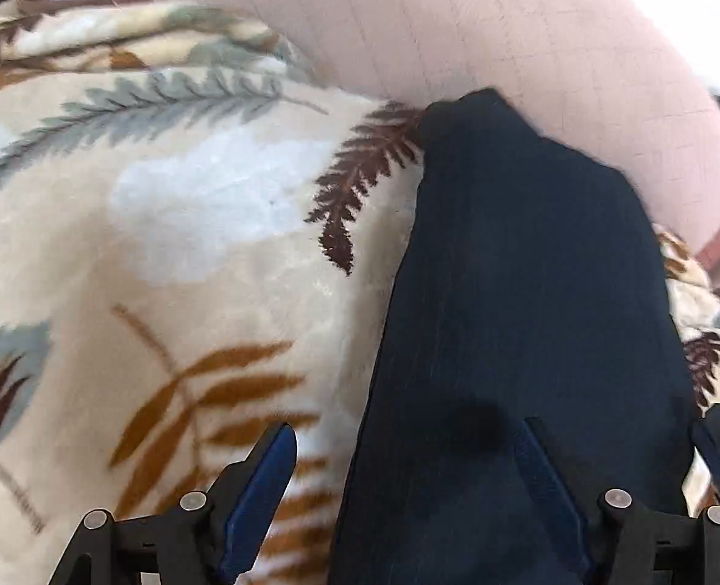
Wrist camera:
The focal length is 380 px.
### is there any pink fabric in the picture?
yes, there's pink fabric along the top.

### Which one is closer to the lens, the pink quilted cushion at (x=461, y=19) or the leaf-print blanket at (x=158, y=215), in this image?
The leaf-print blanket.

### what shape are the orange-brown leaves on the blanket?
long, pointed ovals

### Tell me how far into the scene the folded navy garment at (x=522, y=305) sits, measured from the camera. Report lengths in inches. A rough figure will do.
6 inches.

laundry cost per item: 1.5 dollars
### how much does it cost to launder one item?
it costs 1.5 dollars per item.

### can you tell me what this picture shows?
a dark navy piece of cloth lies on a cream leaf-print blanket next to pink fabric, with black and blue gripper fingers at the bottom.

